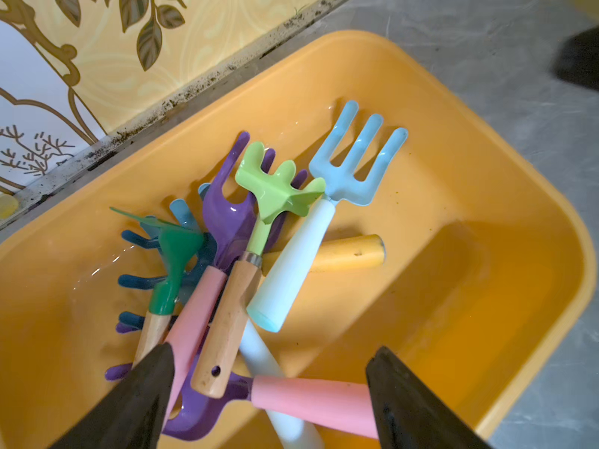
Find: distance between gripper tips and the yellow handle at (343, 254). Answer in metres. Number only.

0.134

Want to know: the dark blue rake at (137, 281) or the storage box at (467, 128), nearer the gripper tips?

dark blue rake

